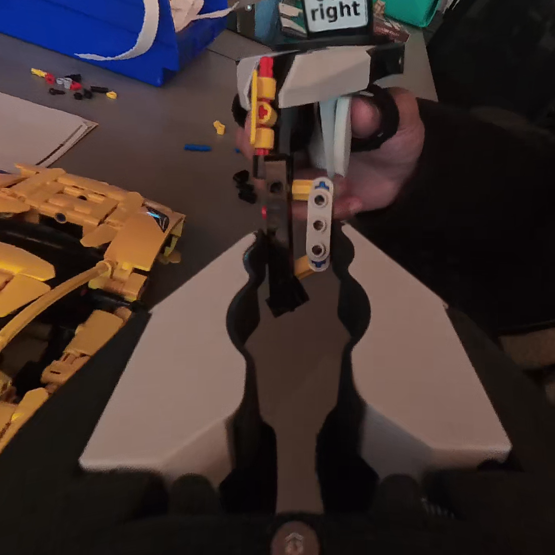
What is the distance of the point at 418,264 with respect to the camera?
12.20 inches

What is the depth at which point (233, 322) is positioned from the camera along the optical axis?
9.3 centimetres

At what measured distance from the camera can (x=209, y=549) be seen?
0.051 meters

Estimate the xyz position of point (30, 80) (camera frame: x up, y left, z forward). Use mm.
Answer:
(190, 235, 400)

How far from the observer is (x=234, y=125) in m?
0.444

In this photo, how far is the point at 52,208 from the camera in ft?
0.766

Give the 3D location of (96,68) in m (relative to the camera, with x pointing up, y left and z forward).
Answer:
(0.230, 0.197, 0.453)

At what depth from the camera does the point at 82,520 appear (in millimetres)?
59

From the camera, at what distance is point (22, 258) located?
174mm

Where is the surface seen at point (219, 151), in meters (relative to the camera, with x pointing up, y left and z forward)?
(0.126, 0.056, 0.400)

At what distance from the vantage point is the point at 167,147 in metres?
0.383

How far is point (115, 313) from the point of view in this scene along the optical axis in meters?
0.206
